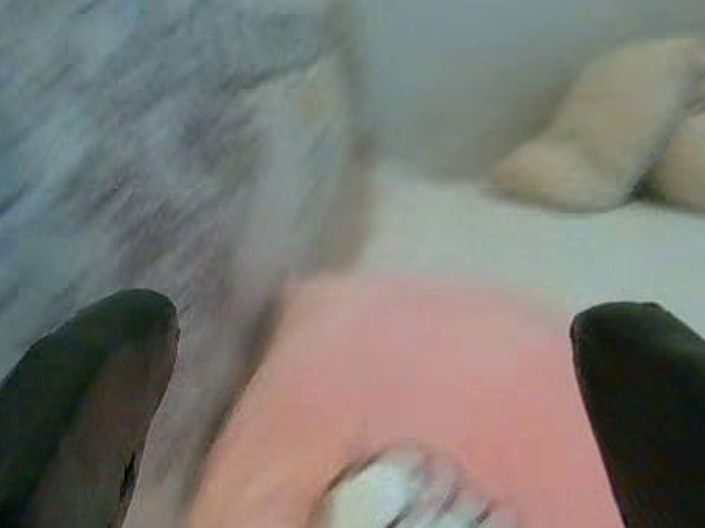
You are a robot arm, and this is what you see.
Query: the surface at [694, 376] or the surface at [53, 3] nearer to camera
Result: the surface at [694, 376]
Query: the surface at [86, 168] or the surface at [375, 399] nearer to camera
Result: the surface at [86, 168]
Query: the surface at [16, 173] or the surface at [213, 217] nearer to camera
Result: the surface at [16, 173]
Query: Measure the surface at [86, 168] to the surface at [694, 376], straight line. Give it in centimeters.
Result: 20.2 centimetres
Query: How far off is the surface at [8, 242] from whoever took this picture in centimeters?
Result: 17.6 centimetres
